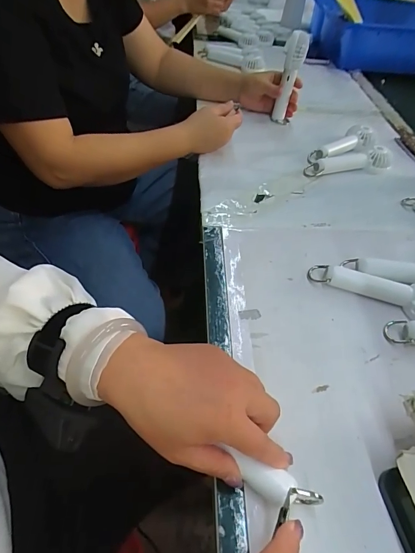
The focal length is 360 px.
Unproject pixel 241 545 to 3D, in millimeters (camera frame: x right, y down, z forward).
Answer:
(25, 194, 257)

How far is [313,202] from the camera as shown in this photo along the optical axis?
0.538 meters

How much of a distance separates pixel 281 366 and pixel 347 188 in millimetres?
354

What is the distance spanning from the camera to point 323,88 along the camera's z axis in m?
0.852

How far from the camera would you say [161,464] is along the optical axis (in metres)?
0.382

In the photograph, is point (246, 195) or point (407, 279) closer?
point (407, 279)

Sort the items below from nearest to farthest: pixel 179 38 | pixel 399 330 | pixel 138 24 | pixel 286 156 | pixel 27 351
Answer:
pixel 27 351 → pixel 399 330 → pixel 286 156 → pixel 138 24 → pixel 179 38

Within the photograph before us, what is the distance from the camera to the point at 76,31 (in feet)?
1.720

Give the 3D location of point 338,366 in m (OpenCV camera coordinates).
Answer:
(0.132, 0.090, 0.358)

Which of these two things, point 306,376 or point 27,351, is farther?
point 306,376

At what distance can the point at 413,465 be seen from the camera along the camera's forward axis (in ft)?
0.891

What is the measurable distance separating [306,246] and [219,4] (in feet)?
3.135

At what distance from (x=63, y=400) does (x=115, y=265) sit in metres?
0.458

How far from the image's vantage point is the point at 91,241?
70.1 centimetres

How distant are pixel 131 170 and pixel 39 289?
0.302m

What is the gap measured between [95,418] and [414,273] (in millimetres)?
383

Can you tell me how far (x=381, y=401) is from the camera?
33.9 centimetres

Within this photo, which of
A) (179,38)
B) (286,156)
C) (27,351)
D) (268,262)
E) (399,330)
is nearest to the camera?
(27,351)

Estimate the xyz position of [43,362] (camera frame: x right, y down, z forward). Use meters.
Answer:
(-0.124, 0.065, 0.270)

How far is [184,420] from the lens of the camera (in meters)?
0.235

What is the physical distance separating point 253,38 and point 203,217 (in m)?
0.818

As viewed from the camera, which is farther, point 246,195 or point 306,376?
point 246,195

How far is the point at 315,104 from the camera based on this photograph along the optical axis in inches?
30.82
